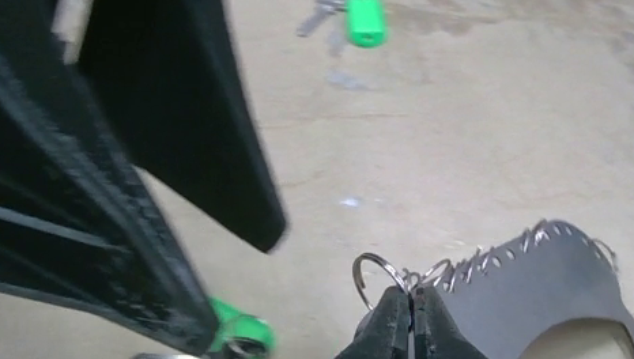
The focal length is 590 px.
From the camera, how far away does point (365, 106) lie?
1.041 feet

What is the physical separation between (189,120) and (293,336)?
99 mm

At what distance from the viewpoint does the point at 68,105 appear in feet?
0.399

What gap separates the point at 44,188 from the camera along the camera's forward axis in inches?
5.19

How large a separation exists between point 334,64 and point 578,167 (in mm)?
147

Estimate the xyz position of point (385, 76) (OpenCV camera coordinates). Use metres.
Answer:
(0.039, -0.056, 0.332)

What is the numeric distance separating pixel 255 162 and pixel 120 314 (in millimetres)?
55

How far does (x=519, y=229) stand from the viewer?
25.4 centimetres

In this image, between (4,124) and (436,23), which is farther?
(436,23)

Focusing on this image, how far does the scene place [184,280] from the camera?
14.0 centimetres

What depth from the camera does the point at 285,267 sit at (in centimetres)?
25.4

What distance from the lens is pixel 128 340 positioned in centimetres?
24.0

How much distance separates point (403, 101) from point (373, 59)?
3.9 centimetres

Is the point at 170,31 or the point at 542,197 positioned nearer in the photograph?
the point at 170,31

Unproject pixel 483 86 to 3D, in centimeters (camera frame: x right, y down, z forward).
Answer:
(9.1, -5.1, 31.9)

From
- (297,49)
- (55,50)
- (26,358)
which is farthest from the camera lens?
(297,49)

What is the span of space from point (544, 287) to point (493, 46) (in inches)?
7.88

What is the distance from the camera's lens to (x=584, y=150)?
28.1 cm

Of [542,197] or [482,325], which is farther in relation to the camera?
[542,197]

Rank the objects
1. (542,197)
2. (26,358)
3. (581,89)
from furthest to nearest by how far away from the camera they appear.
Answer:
(581,89)
(542,197)
(26,358)

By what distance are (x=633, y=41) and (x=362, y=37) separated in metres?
0.161

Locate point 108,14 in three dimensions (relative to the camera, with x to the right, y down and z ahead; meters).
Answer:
(-0.053, -0.043, 0.170)

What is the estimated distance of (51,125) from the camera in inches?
4.66
